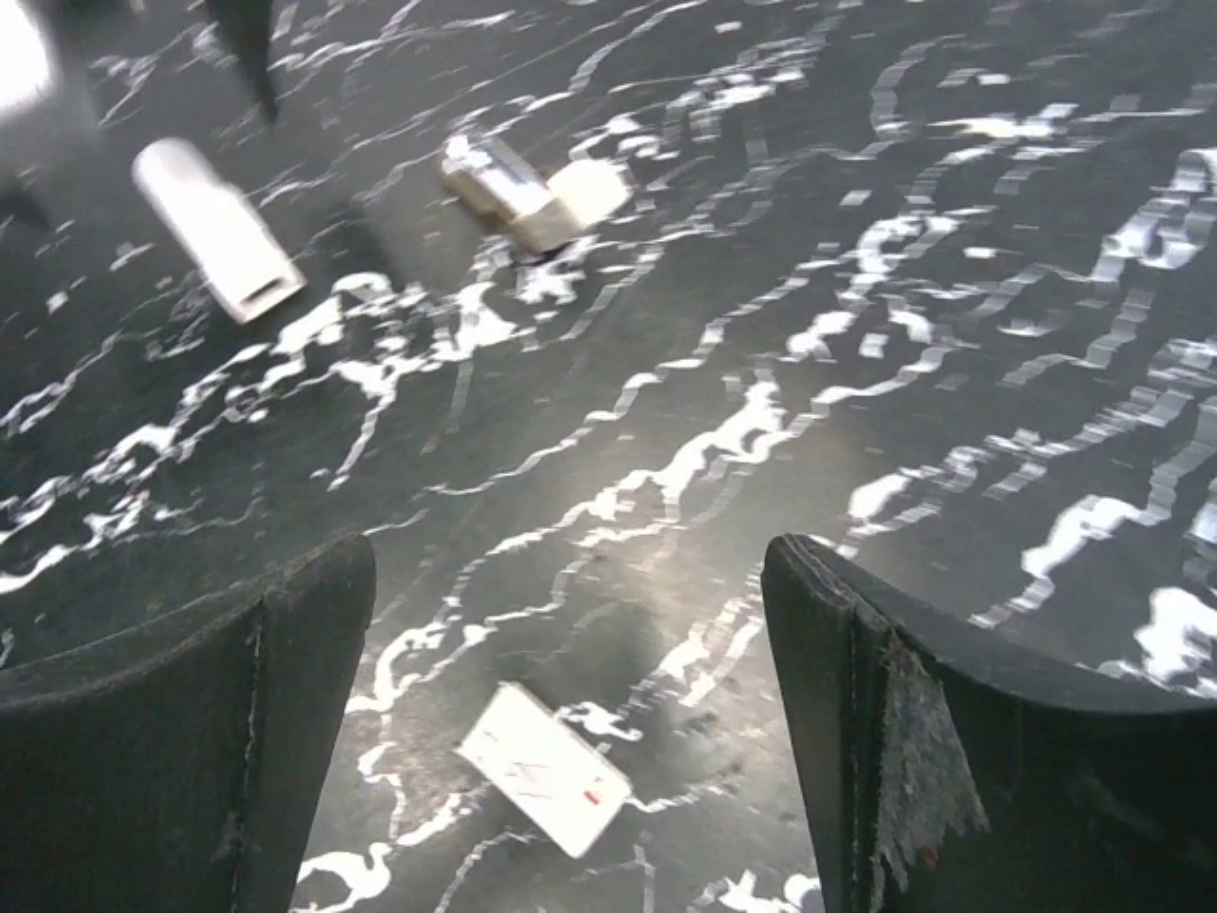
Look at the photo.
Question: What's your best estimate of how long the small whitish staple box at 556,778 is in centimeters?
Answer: 5.7

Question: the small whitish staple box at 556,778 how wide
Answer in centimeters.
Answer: 3.0

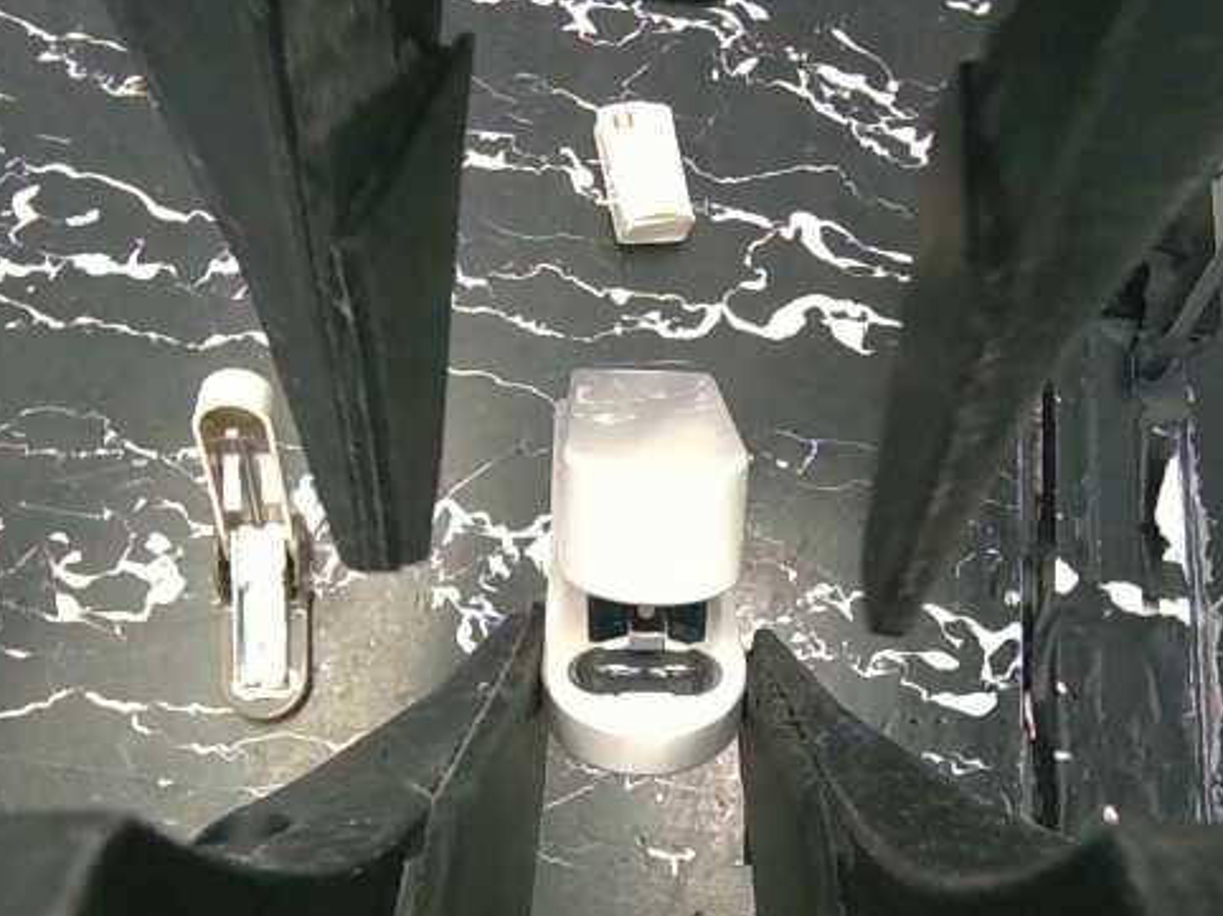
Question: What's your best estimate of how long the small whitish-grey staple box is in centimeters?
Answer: 6.0

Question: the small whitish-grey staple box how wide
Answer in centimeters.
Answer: 3.1

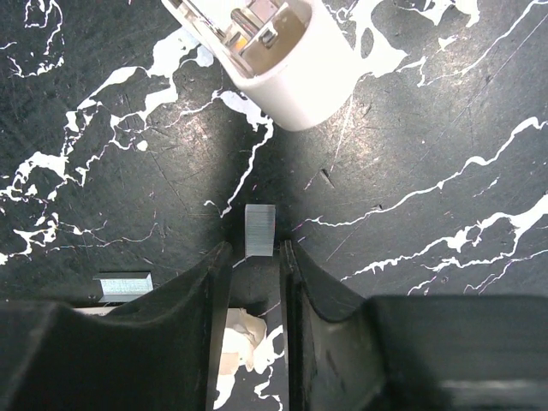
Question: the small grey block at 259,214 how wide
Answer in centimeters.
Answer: 1.3

